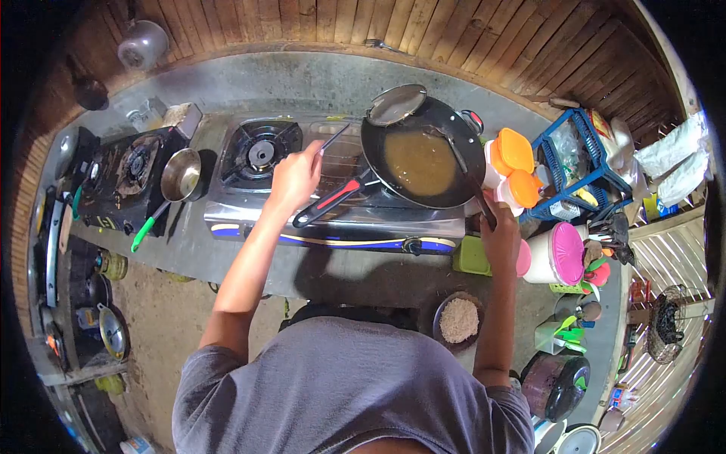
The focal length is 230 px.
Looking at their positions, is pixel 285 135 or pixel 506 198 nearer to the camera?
pixel 285 135

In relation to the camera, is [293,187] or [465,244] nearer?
[293,187]

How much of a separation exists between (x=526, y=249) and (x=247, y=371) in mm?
720

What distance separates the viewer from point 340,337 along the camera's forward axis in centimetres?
23.3

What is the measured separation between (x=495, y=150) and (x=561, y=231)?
0.354 meters

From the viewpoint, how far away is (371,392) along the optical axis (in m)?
0.180

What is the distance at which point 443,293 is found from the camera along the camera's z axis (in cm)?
67.3

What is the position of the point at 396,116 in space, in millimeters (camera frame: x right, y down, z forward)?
(72, -284, 516)

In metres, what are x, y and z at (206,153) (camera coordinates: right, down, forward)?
(-0.579, -0.289, 0.661)

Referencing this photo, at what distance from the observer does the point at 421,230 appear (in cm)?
59.8

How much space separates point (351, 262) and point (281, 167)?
1.228 ft

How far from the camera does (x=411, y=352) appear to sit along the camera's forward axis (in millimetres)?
228

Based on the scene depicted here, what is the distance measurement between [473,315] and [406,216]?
377 millimetres

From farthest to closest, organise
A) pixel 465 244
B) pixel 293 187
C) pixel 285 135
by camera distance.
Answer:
pixel 465 244 > pixel 285 135 > pixel 293 187

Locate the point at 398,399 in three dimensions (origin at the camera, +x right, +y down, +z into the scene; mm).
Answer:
(30, 156, 177)

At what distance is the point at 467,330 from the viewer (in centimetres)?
62.9

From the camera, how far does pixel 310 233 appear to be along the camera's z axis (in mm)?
566

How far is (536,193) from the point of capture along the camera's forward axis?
60.4cm

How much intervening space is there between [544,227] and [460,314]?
581 millimetres

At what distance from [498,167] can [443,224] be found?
0.986 ft

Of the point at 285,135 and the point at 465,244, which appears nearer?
the point at 285,135

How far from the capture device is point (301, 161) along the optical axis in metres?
0.344

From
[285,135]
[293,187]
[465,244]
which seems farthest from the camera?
[465,244]
